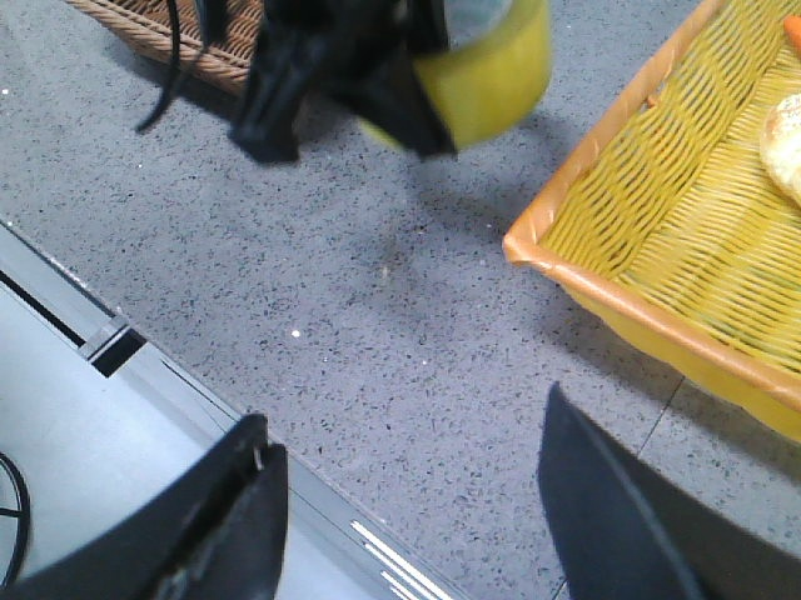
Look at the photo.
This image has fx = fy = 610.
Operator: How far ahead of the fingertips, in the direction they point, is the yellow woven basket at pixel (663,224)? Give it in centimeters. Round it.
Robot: About 24 cm.
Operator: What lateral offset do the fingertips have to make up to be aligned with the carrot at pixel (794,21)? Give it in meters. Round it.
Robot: Right by 0.26 m.
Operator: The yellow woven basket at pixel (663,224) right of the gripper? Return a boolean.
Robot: True
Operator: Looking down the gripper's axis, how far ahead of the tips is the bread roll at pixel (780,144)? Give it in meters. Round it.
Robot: About 0.24 m.
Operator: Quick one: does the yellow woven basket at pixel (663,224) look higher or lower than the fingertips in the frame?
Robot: Higher.
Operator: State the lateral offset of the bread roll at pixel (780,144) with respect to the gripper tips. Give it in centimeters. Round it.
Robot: Right by 20 cm.
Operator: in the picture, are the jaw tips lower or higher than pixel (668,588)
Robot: Higher.
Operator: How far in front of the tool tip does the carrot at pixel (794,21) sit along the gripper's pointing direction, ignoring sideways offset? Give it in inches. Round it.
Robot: About 14 in.
